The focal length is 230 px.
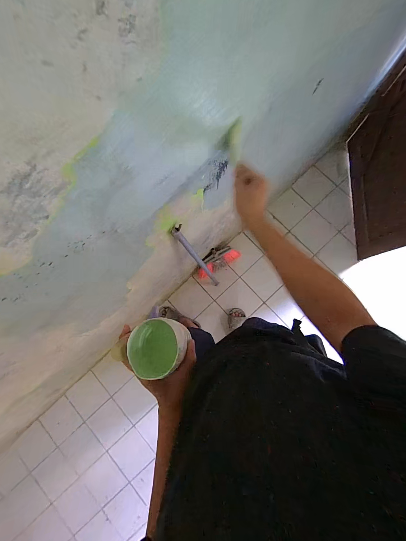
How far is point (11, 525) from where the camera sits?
4.395 ft

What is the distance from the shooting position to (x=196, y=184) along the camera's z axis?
1.935ft

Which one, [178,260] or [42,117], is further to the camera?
[178,260]

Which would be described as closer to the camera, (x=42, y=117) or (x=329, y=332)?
(x=42, y=117)

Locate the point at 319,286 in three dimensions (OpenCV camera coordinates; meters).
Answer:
(0.208, 0.028, 0.411)

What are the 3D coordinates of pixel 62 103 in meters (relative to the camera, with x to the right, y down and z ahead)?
(-0.146, -0.173, 0.240)

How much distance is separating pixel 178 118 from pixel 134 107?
94mm

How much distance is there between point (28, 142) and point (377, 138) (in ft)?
5.226

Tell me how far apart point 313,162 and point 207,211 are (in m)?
0.980

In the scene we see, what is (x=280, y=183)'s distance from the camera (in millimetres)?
1445

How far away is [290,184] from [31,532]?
2577mm

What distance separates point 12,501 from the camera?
1.358 meters

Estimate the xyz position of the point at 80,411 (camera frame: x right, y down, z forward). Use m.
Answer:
(-0.720, 0.830, 1.364)

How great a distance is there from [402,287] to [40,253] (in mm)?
1962

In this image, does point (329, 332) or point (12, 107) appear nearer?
point (12, 107)

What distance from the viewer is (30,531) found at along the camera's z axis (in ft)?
4.408

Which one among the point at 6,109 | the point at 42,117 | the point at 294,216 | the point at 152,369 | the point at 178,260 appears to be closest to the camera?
the point at 6,109

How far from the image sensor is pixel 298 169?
1395 mm

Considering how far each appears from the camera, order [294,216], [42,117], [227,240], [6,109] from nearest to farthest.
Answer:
[6,109], [42,117], [227,240], [294,216]

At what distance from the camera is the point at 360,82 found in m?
1.020

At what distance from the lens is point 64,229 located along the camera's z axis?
1.244 feet

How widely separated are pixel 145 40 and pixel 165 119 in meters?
0.106

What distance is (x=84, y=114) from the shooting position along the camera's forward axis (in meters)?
0.262
